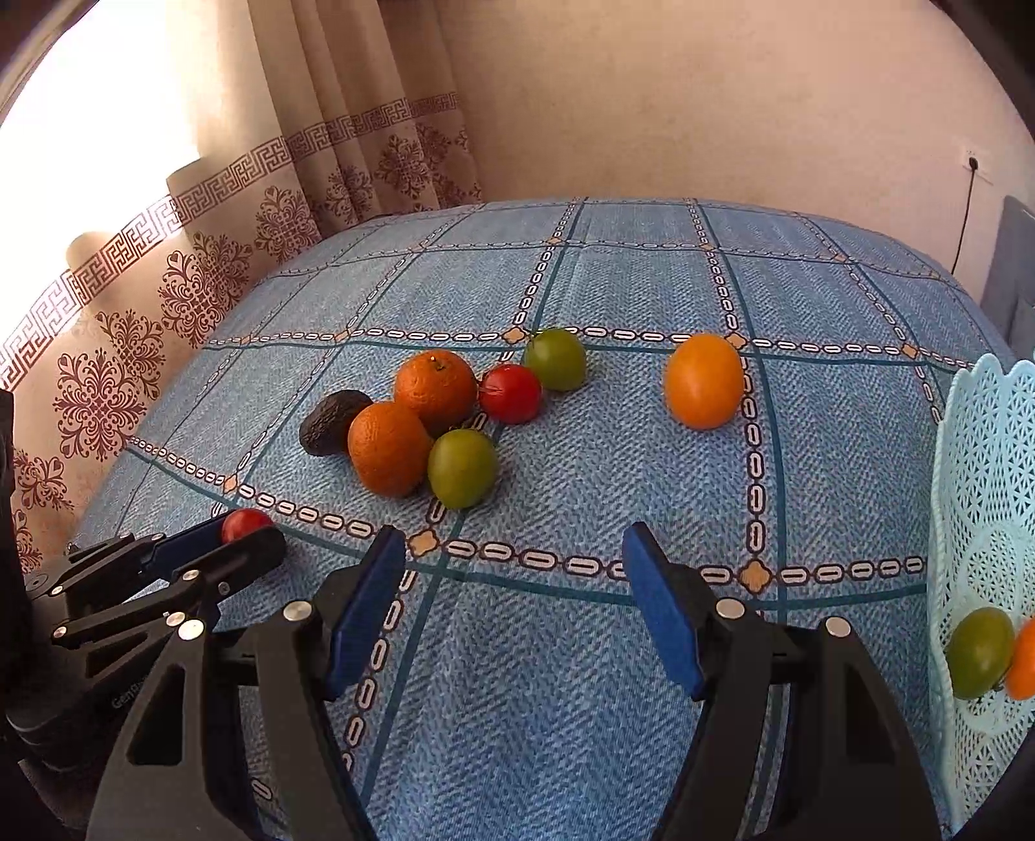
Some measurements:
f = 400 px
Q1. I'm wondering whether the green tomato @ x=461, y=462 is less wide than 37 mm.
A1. Yes

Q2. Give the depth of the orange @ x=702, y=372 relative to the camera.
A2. 144 mm

